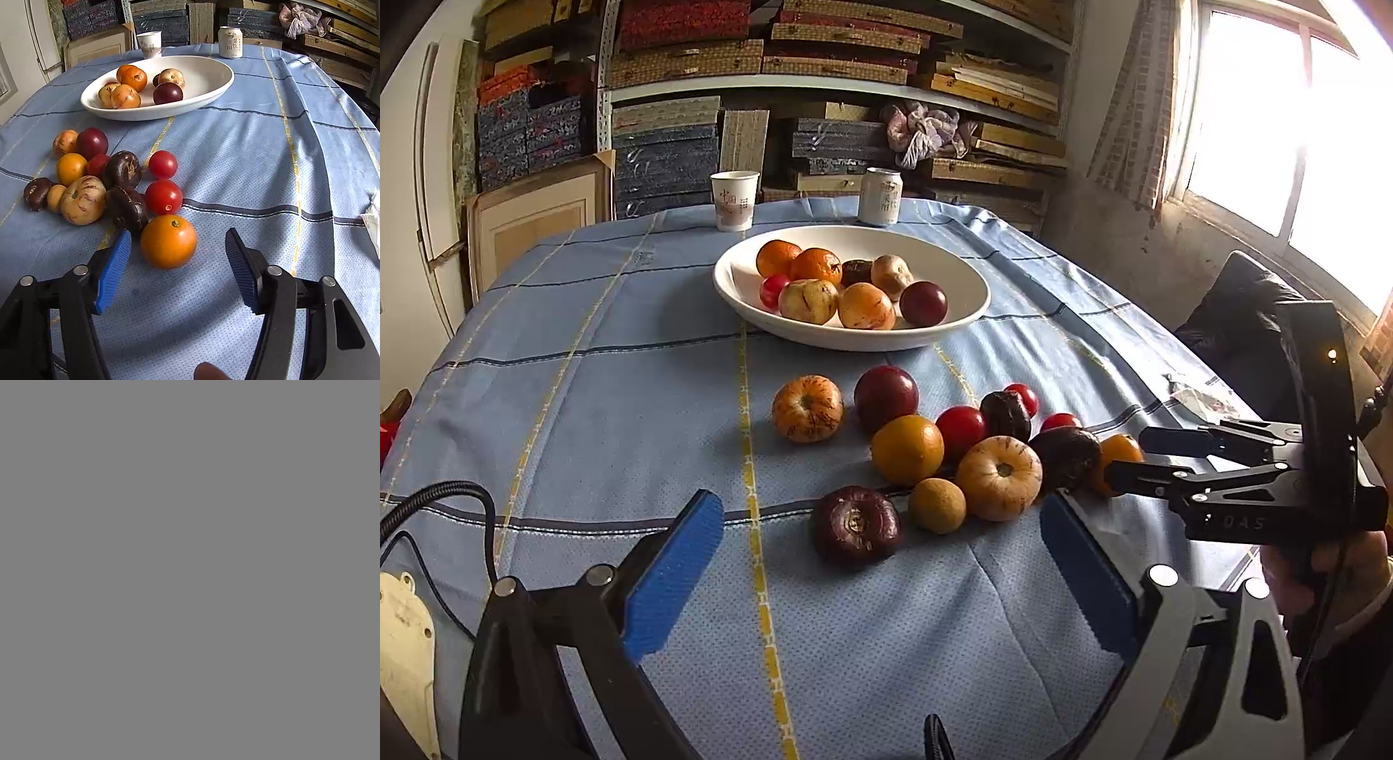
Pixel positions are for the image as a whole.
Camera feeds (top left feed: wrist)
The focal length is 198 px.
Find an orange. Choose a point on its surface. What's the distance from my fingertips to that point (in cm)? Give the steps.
Where the fingertips would meet: at (180, 236), depth ≈ 12.9 cm
Orange: at (168, 241), depth ≈ 11.3 cm
Forward = object depth - fingertip depth = 11.3 - 12.9 = -1.6 cm
Right of the fingertips ≈ -0.7 cm
Down from the fingertips ≈ -0.2 cm
Distance = sqrt(forward^2 + right^2 + down^2) = sqrt((-1.6)^2 + (-0.7)^2 + (-0.2)^2) = 1.8 cm
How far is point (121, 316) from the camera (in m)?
0.106
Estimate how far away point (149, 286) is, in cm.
12.2
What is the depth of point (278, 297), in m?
0.057
